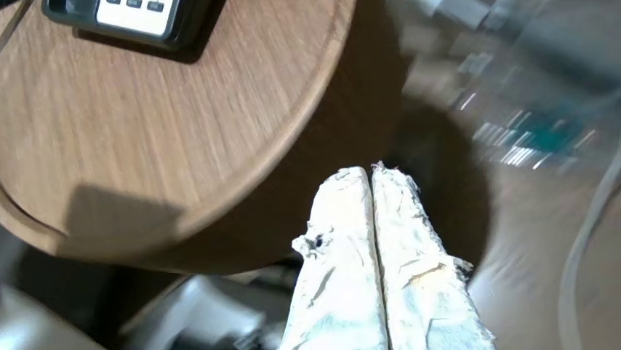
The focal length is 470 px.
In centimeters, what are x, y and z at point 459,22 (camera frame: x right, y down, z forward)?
(24.3, -24.7, 77.4)

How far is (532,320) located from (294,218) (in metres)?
0.589

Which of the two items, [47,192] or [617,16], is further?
[617,16]

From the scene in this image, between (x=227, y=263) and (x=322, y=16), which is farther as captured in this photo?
(x=227, y=263)

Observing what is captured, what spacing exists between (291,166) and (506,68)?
645mm

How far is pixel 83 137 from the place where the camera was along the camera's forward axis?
0.404 meters

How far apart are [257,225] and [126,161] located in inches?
4.75

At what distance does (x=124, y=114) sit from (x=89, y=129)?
0.039 meters

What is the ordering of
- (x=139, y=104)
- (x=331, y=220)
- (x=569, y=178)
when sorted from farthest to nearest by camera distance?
(x=569, y=178), (x=139, y=104), (x=331, y=220)

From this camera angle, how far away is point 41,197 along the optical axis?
41.1cm

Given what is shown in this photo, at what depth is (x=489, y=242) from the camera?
0.808m

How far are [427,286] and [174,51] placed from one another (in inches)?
12.78

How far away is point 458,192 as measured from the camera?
0.844m

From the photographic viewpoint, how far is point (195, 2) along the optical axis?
13.80 inches

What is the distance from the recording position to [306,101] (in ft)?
1.022

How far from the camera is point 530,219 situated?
30.88 inches

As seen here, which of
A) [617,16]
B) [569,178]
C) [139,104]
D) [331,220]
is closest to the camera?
[331,220]

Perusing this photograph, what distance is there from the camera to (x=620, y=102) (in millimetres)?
651

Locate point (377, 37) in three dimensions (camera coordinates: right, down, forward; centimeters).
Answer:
(5.1, -10.3, 36.1)

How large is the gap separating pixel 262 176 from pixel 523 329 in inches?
25.72

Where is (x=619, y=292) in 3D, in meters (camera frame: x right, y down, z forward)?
(0.493, 0.187, 0.707)

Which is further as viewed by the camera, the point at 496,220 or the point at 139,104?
the point at 496,220

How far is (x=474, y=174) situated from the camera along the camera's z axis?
0.836 metres
